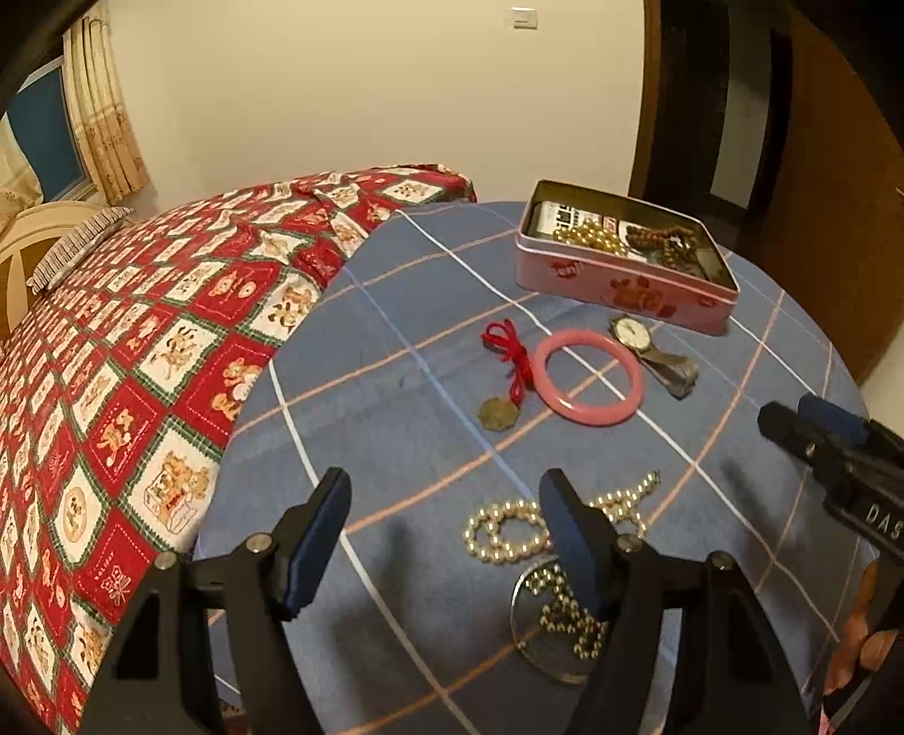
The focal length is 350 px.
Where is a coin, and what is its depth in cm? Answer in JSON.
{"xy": [497, 414], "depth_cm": 19.9}
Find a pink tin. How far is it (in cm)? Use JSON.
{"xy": [572, 271], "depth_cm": 24.4}
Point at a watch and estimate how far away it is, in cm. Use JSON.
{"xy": [676, 371], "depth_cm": 18.9}
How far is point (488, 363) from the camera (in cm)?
22.3
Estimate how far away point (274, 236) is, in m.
0.37
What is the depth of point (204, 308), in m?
0.29
